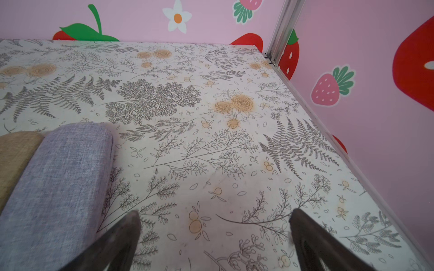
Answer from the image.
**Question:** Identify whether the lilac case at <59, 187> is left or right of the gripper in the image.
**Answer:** left

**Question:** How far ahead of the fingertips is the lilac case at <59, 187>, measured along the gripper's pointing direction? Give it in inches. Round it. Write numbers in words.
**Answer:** two inches

